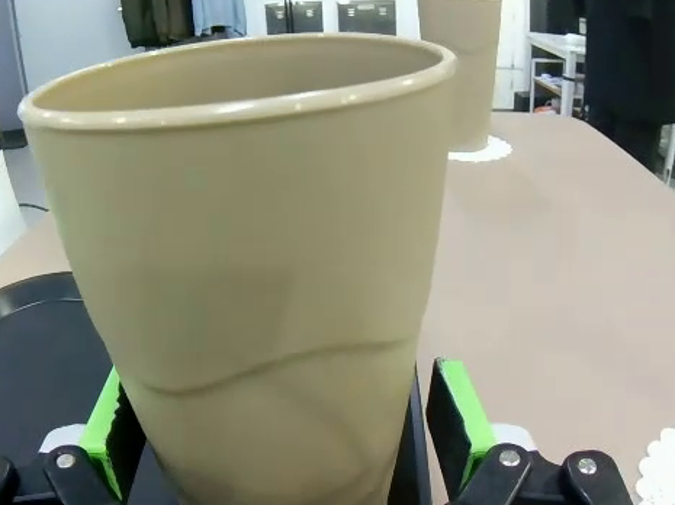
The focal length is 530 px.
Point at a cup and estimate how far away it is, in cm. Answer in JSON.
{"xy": [263, 286], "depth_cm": 7.0}
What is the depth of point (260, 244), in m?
0.07
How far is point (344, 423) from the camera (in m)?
0.09
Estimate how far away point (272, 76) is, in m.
0.12
